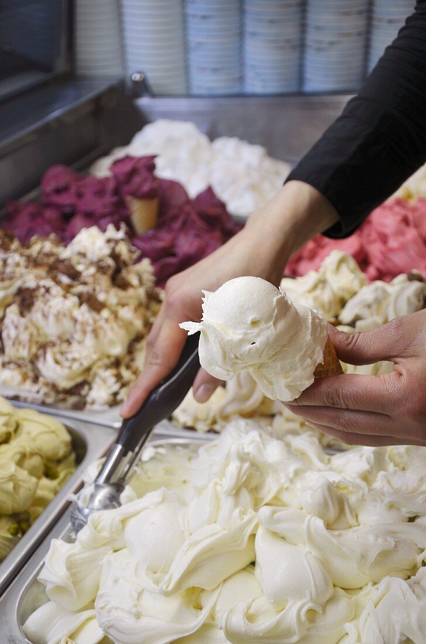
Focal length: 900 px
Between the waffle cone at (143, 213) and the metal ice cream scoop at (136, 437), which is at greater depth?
the waffle cone
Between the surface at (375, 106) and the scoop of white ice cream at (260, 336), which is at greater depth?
the surface at (375, 106)
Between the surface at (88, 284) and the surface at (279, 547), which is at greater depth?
the surface at (88, 284)
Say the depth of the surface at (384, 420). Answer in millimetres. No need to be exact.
558 mm
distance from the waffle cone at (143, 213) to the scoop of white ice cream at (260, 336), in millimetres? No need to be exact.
476 mm
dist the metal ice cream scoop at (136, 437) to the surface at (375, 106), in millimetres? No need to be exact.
329 mm
